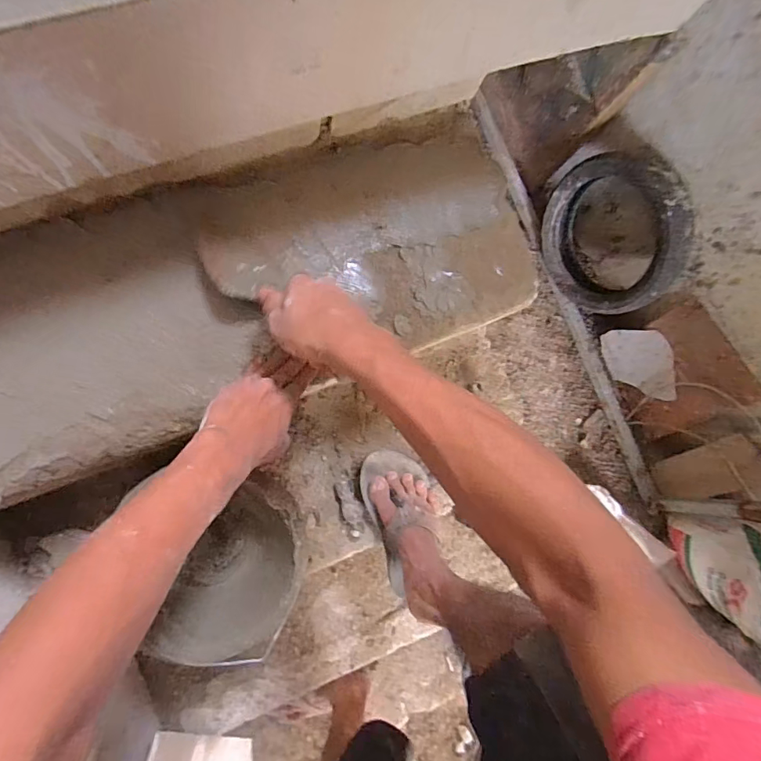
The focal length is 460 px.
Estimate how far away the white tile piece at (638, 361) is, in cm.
158.1
